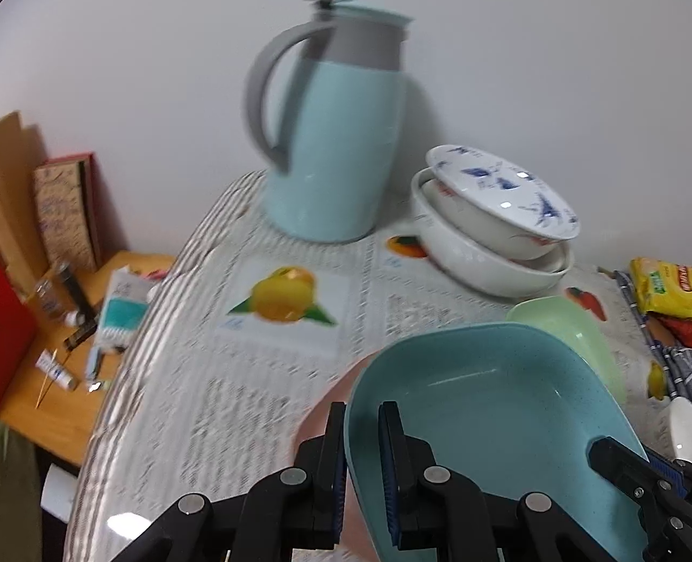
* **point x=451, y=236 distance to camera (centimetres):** 27.6
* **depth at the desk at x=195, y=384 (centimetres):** 20.7
